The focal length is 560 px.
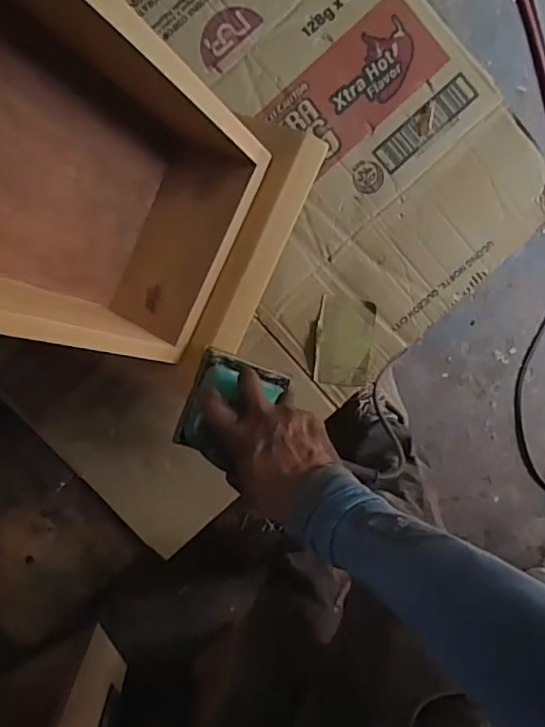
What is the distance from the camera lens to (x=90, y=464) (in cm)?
76.6

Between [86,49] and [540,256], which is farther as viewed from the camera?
[540,256]

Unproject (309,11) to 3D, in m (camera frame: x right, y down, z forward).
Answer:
(0.046, -0.438, 0.702)

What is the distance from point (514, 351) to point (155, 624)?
3.230 ft

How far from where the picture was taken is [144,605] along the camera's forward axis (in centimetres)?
125.1

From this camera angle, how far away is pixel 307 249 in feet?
2.398

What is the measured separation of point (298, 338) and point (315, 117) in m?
0.281

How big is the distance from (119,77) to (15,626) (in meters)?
0.719

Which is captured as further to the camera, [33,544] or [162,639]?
[162,639]

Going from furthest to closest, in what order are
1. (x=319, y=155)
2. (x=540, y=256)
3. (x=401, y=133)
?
(x=540, y=256)
(x=401, y=133)
(x=319, y=155)

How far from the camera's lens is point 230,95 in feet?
2.318

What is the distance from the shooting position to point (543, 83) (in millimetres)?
1166

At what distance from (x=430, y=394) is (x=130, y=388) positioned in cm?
71.6

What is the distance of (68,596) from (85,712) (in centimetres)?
37.9

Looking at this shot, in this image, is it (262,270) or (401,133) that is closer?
(262,270)

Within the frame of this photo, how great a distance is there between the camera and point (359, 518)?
0.418 meters

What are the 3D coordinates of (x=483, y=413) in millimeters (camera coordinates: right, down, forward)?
(464, 111, 1238)

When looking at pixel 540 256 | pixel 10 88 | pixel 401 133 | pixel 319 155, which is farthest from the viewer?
pixel 540 256

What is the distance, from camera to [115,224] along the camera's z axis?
0.625 metres

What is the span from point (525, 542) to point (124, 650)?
36.55 inches

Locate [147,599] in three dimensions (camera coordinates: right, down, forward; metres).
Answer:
(-0.277, 0.525, 1.254)

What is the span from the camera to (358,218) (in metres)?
0.731

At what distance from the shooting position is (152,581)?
1263 mm
